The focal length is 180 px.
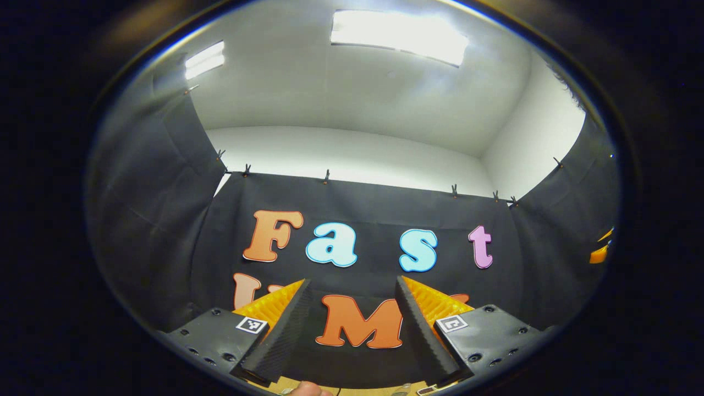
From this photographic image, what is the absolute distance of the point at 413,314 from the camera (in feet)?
0.245

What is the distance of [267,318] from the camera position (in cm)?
6.9

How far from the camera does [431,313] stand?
0.236ft
